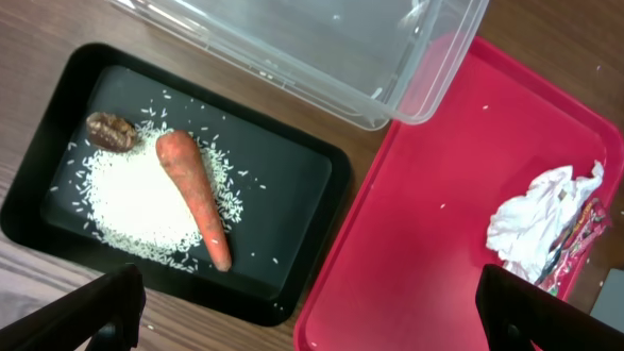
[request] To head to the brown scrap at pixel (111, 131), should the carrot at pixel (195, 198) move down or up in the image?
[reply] up
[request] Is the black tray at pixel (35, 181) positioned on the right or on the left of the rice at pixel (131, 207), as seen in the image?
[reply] left
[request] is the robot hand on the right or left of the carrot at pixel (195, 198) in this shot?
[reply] right
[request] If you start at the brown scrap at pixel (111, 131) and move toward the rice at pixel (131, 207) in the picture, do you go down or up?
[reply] down
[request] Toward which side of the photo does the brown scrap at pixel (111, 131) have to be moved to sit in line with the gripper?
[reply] right
